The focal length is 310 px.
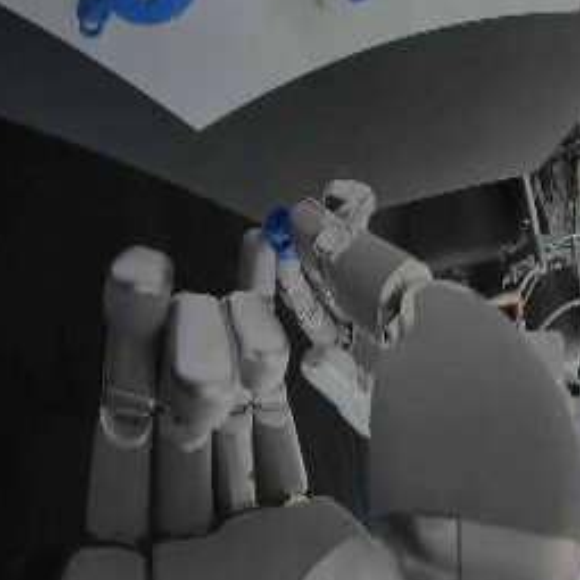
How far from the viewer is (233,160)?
399mm

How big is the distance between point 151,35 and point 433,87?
0.284 m

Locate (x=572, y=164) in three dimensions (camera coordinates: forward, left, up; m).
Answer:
(1.014, -1.293, 0.506)

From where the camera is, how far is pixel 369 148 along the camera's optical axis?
0.426 meters

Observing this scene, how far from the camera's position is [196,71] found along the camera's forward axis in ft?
0.780

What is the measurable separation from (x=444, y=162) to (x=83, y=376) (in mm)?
721

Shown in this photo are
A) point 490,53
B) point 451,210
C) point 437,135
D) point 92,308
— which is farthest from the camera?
point 451,210

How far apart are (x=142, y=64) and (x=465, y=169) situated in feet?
1.782

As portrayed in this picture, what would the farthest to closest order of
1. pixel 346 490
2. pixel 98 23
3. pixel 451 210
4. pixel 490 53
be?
pixel 346 490 > pixel 451 210 > pixel 490 53 > pixel 98 23

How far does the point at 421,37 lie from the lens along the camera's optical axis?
0.748ft

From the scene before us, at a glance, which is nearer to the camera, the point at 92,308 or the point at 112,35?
the point at 112,35

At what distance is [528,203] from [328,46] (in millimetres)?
1174

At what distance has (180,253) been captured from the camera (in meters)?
0.782

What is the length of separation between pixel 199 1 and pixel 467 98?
0.311 m

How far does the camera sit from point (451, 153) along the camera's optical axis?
1.478 feet

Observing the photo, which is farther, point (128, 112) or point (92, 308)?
point (92, 308)

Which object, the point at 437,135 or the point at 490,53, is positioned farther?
the point at 437,135

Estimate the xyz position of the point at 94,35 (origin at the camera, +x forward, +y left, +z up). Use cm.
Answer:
(14.9, 12.4, 13.1)

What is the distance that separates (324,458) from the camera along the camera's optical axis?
1509 mm

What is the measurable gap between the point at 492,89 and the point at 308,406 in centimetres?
130.6

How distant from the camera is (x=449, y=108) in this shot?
0.333 m

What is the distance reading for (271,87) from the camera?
278mm

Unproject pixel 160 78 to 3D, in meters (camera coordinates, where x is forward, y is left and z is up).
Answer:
(0.232, 0.113, 0.148)
